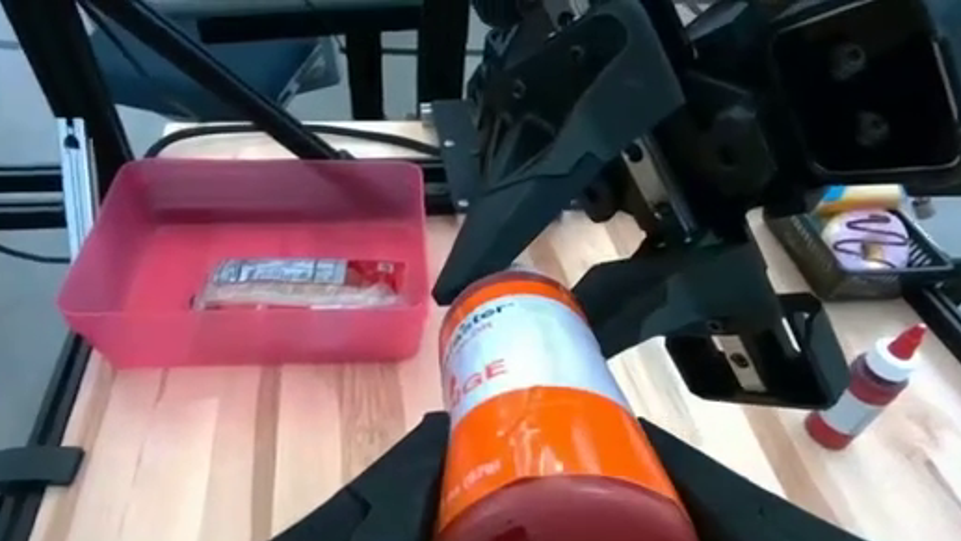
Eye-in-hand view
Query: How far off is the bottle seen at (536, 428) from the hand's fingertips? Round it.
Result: 0.03m from the fingertips.
